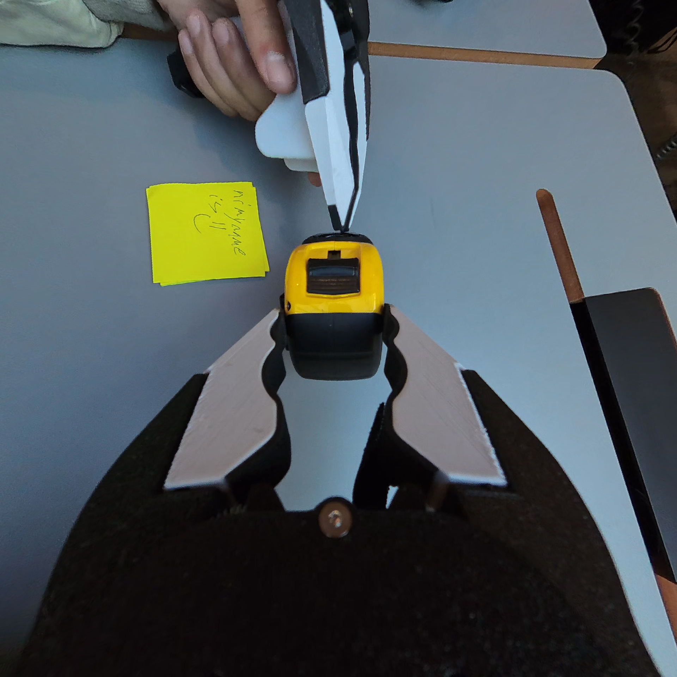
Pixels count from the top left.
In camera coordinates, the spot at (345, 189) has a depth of 167 millimeters.
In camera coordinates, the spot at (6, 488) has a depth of 168 millimeters.
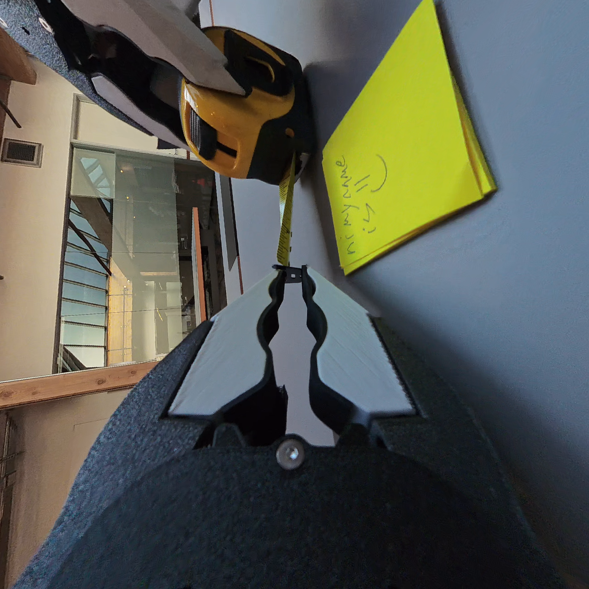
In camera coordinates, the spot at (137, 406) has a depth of 64 millimeters.
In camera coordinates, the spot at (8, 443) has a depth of 3040 millimeters.
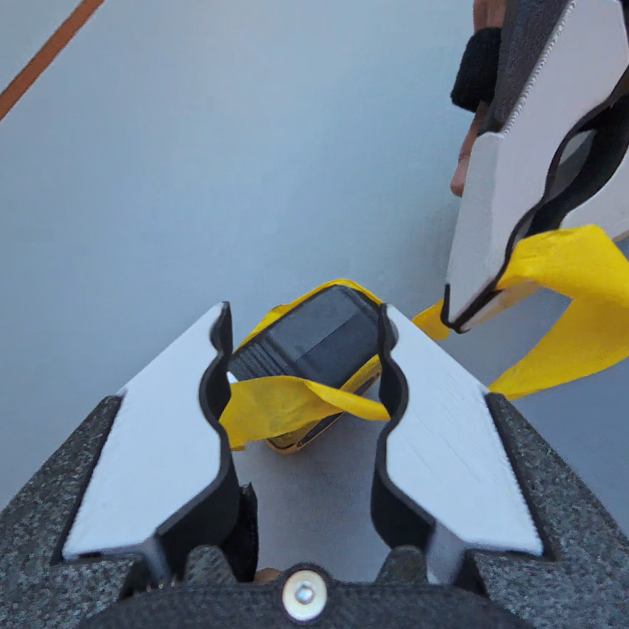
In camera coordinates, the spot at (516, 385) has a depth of 143 millimeters.
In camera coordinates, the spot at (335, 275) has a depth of 275 millimeters.
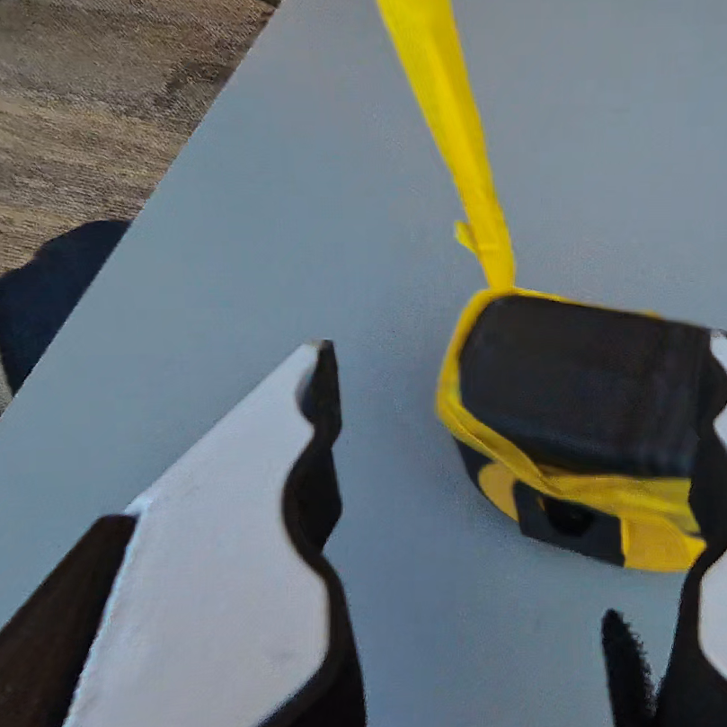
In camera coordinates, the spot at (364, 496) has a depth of 258 millimeters.
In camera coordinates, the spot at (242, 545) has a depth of 89 millimeters.
